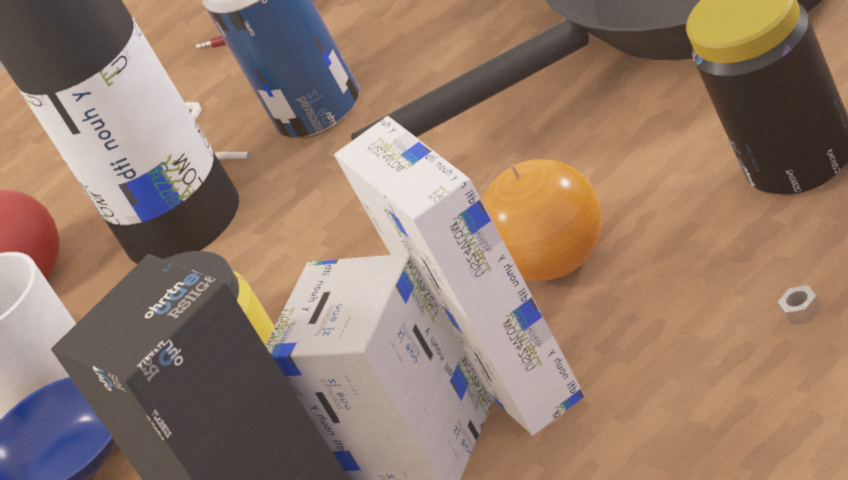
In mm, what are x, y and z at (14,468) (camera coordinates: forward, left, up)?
(1532, 258, -144)

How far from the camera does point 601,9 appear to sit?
1.66m

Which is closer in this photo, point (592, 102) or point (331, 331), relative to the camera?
point (331, 331)

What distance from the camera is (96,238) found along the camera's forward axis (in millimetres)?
1713

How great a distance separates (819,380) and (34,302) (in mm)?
525

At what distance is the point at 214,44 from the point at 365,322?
0.58 metres

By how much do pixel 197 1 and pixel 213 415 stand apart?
2.294 ft

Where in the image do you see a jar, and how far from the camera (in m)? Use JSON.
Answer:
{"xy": [771, 91], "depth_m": 1.378}

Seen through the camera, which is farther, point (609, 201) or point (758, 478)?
point (609, 201)

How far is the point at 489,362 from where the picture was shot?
1.34 m

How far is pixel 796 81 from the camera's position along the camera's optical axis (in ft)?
4.53

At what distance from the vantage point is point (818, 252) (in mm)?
1385

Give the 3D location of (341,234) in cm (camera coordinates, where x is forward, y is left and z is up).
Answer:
(159.3, 5.4, 0.4)

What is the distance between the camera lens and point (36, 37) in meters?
1.54

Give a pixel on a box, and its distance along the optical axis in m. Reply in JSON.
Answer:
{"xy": [380, 369], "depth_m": 1.301}

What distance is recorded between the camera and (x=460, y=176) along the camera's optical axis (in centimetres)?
128.3

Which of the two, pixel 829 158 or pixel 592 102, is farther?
pixel 592 102

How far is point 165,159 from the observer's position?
1608 mm

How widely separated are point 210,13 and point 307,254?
0.602 ft
